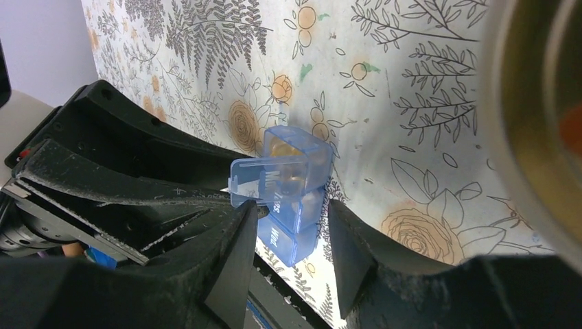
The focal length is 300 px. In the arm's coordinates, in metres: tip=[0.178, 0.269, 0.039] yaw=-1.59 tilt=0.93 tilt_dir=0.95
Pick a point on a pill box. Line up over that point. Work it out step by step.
Pill box: pixel (289, 245)
Spot straight below the gripper: (307, 197)
Offset right in the image ≈ -0.015 m
Offset up in the image ≈ -0.039 m
Image right, in the arm's axes = (cos(yaw), sin(yaw)) = (cos(-1.59), sin(-1.59)) = (-0.019, -1.000)
Image up, in the arm's axes = (-sin(yaw), cos(yaw)) = (1.000, -0.019)
Move = offset right × image right + offset up × image up = -0.015 × (-0.019, -1.000) + (-0.039) × (1.000, -0.019) = (-0.039, 0.016) m
New position = tip + move = (0.178, 0.269) + (-0.039, 0.016) = (0.139, 0.285) m
Distance to move = √((-0.039)² + 0.016²) = 0.042 m
Lined up before the move (within 0.02 m)? 0.042 ≥ 0.02, so no
